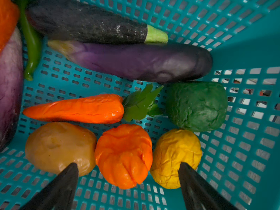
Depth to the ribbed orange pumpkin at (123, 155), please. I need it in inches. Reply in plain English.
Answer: Seen from the camera, the ribbed orange pumpkin at (123, 155) lies at a depth of 4.9 in.
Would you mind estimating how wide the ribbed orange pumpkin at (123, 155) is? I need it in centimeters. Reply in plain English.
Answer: Edge to edge, the ribbed orange pumpkin at (123, 155) spans 6.3 cm.
